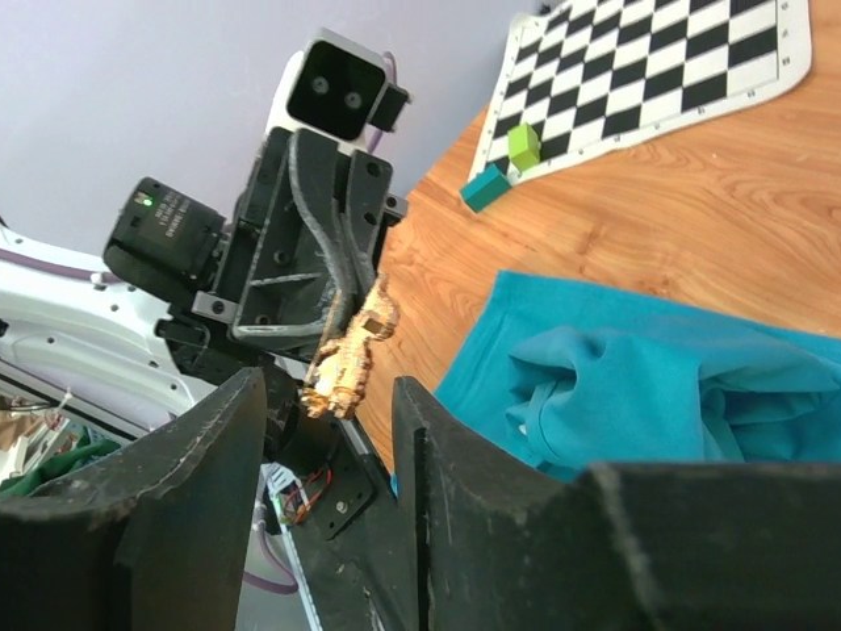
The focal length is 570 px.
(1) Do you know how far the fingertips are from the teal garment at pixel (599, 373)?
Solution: Around 8 in.
